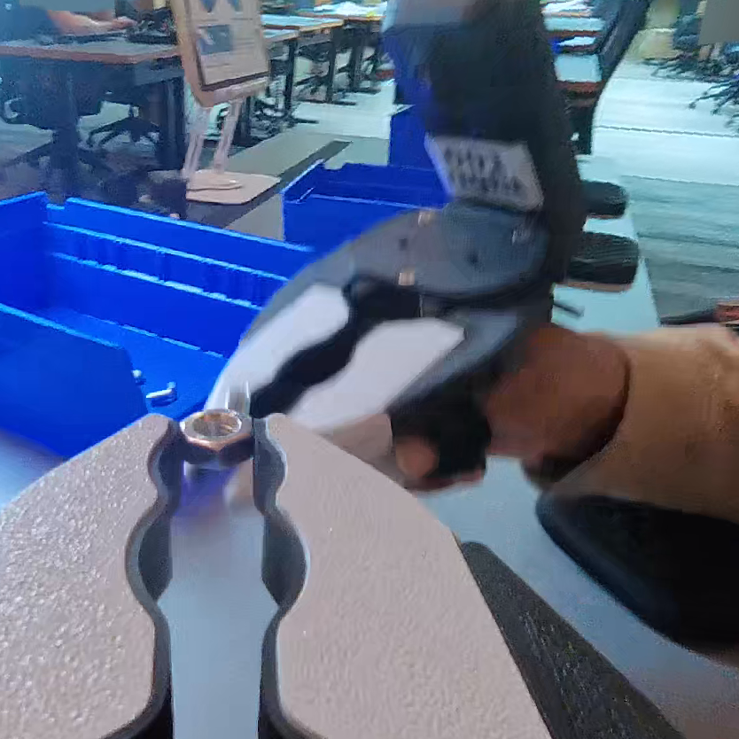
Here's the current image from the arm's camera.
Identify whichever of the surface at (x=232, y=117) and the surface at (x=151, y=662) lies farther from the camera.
The surface at (x=232, y=117), I'd say.

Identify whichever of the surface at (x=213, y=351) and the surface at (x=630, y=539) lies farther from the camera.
The surface at (x=213, y=351), I'd say.

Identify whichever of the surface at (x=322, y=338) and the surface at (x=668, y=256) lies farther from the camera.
The surface at (x=668, y=256), I'd say.

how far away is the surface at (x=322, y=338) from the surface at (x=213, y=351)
Roughly 364 mm in a straight line.

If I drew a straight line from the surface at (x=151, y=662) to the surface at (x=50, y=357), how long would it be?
My estimate is 363 mm.

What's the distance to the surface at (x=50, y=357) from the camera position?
Estimated at 392 mm.

